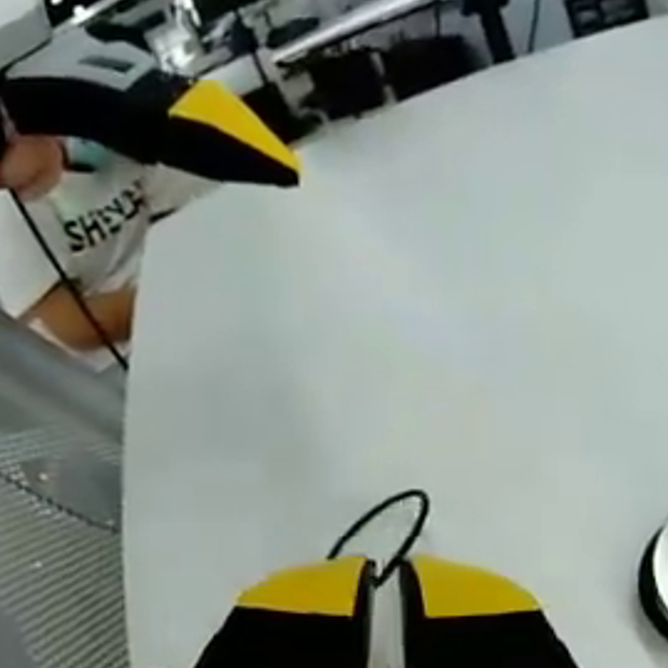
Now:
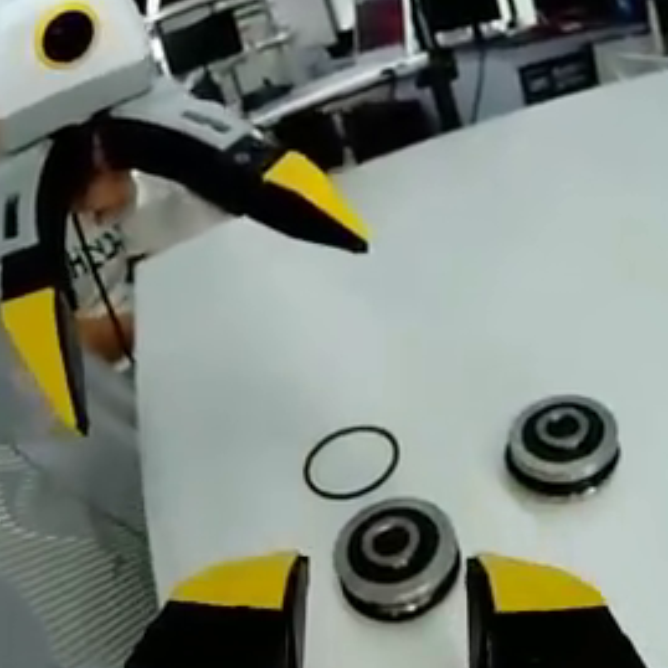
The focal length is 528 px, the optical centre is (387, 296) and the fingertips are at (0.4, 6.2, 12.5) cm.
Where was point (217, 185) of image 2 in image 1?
[125, 131]
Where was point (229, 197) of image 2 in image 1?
[138, 143]
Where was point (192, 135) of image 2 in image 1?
[91, 80]
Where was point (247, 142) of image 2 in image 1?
[152, 77]
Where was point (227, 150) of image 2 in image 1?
[129, 89]
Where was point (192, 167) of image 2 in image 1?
[99, 117]
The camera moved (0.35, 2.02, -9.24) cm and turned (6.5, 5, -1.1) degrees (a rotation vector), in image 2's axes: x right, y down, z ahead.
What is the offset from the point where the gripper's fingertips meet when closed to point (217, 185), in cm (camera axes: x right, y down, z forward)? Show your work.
Same point in image 1: (125, 131)
Lens distortion: significant, but it mostly cancels in the depth
Without the rotation = (125, 131) rotated by (-6.5, -5, 1.1) degrees = (77, 183)
Shift in x = 77 − 217 = -140 px
Pixels from centre = 77 − 387 = -310 px
Depth = (focal length × move right − pixels from centre × move ahead) ÷ shift = (528 × 0.35 − (-310) × (-9.24)) ÷ (-140) = (184.8 − 2864.4) ÷ (-140) = -2679.6 ÷ (-140) = 19.1 cm
Right of the camera ≈ -6.5 cm
Down from the camera ≈ -4.3 cm
Offset = (right, down, depth) − fingertips = (-6.5, -4.3, 19.1) − (0.4, 6.2, 12.5) = (-6.9, -10.5, 6.6) cm
Is that point where the fingertips would close? no
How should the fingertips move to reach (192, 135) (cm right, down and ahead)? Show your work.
Same point in image 1: (91, 80)
Lens distortion: too large to triangulate
Depth by eye ≈ 19.6 cm
Right of the camera ≈ -7.9 cm
Down from the camera ≈ -6.5 cm
Offset = (right, down, depth) − fingertips = (-7.9, -6.5, 19.6) − (0.4, 6.2, 12.5) = (-8.3, -12.7, 7.1) cm
Is that point where the fingertips would close? no
